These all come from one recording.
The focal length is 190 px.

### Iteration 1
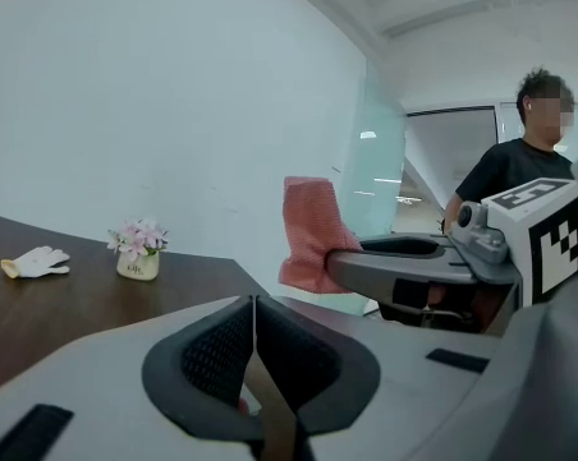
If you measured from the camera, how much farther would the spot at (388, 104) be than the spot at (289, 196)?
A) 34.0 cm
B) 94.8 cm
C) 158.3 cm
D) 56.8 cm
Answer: C

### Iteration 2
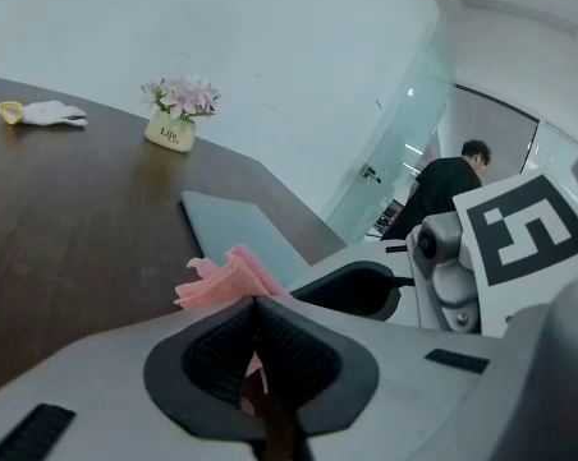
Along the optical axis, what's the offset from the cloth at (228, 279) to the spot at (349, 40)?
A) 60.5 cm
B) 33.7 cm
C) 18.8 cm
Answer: A
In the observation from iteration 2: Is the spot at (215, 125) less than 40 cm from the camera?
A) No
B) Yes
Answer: A
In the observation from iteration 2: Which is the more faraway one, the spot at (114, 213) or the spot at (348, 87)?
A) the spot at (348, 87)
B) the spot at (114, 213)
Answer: A
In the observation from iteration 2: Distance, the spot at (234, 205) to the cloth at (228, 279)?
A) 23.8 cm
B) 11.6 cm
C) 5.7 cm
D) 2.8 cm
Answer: A
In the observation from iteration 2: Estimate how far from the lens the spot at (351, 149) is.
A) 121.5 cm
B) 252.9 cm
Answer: A
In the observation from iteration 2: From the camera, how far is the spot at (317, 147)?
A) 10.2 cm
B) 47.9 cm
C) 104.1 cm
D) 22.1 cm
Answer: C
